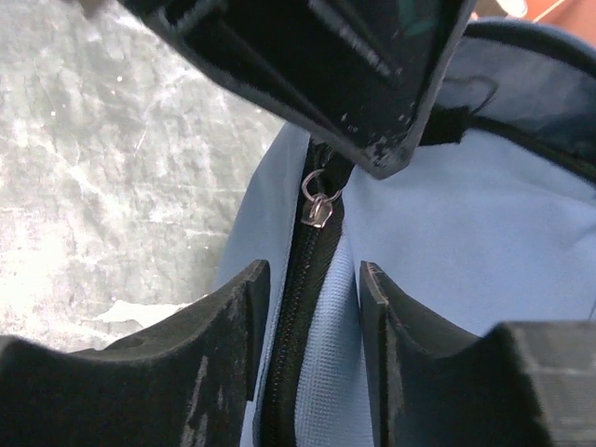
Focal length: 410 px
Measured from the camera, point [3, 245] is 22 cm away.
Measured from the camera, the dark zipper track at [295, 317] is 12 cm away.
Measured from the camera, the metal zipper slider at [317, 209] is 13 cm away.
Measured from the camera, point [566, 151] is 26 cm away.
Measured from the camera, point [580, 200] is 24 cm away.
